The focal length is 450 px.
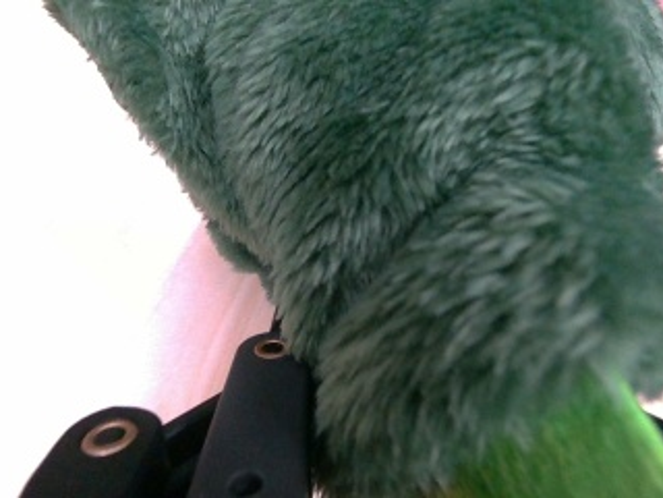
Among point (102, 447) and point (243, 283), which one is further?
point (243, 283)

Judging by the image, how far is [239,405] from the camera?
2.84 inches

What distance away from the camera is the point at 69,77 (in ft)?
0.748

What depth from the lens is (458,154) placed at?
0.233 ft

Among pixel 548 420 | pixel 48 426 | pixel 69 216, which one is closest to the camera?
pixel 548 420

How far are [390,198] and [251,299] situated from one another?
146 millimetres

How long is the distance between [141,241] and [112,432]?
0.154 m

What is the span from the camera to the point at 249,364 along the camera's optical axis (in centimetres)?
8.4

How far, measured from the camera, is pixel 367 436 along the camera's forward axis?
66mm

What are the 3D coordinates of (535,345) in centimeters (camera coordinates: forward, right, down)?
(5.6, 2.6, 1.2)

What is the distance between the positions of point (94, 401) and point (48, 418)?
0.017 m

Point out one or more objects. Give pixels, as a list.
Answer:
- sharp green plush cloth (448,208)

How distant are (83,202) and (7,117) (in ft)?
0.187

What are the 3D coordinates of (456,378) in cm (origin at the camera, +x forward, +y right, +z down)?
(5.9, 1.7, 1.7)

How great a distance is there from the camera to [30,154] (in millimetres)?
213

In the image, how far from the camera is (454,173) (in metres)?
0.071

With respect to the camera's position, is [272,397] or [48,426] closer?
[272,397]

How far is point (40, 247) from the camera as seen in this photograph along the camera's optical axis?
201mm
